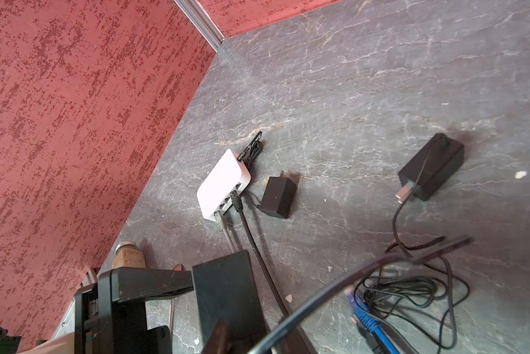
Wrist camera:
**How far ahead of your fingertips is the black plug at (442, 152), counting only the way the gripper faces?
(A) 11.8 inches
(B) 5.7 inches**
B

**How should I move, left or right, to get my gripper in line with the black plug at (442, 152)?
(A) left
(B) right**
B

